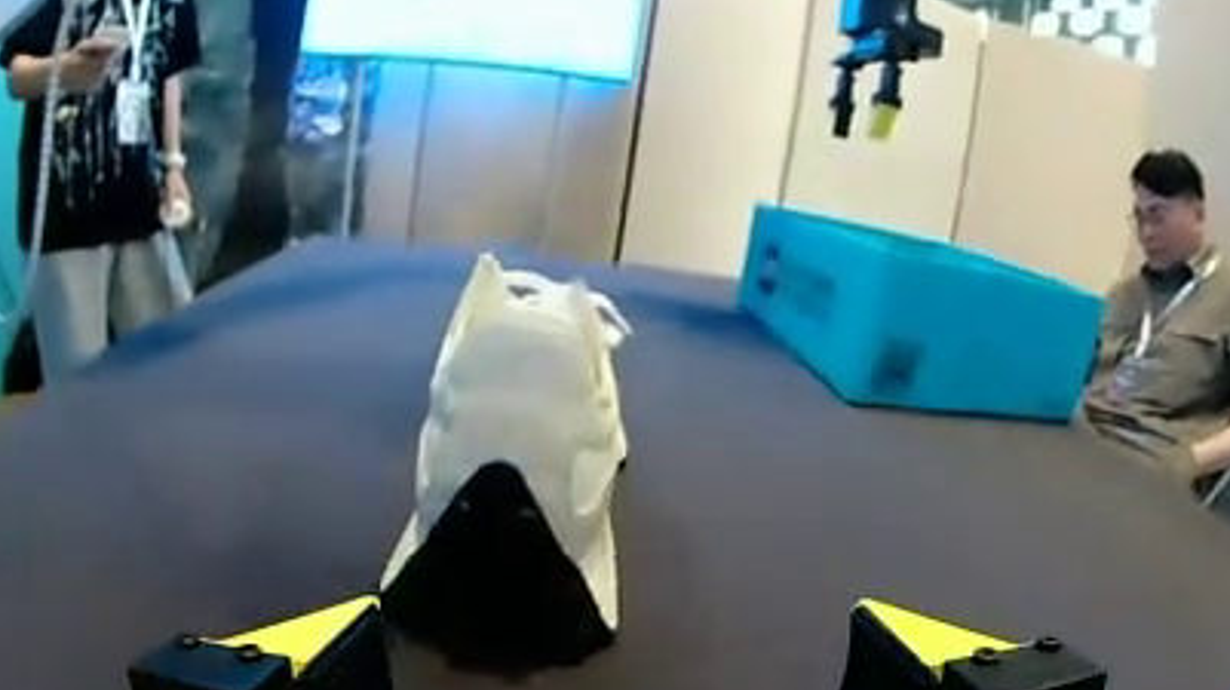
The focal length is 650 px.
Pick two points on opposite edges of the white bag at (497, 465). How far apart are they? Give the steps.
Actual size ~ 6.8 cm
Edges: (417, 445), (613, 494)
Size in the image = sqrt((613 - 417)**2 + (494 - 445)**2) = 202 px
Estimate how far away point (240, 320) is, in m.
0.525
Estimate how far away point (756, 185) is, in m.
2.240
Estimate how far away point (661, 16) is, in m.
1.832
